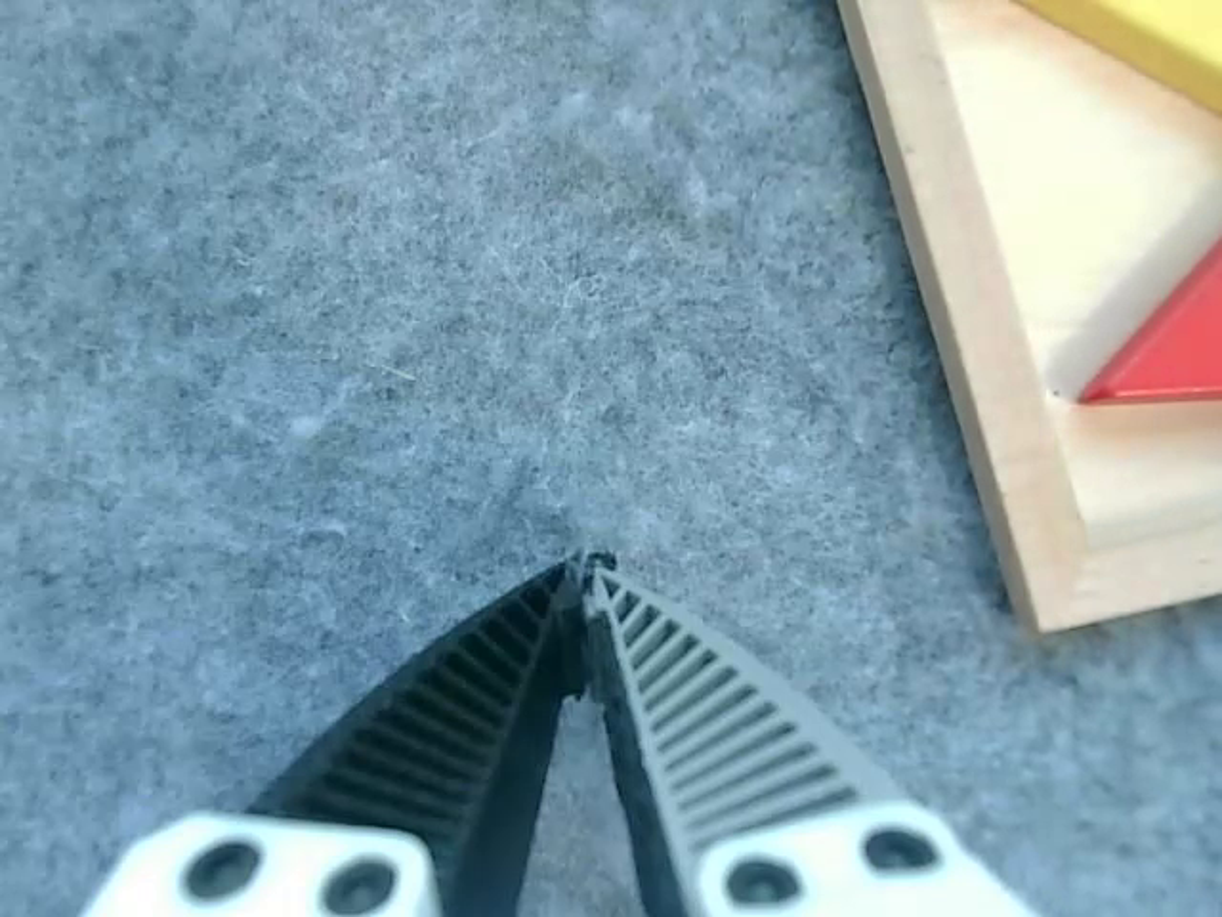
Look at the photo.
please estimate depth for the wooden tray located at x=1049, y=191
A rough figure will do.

around 131 mm

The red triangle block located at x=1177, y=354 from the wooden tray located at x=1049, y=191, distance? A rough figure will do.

around 30 mm

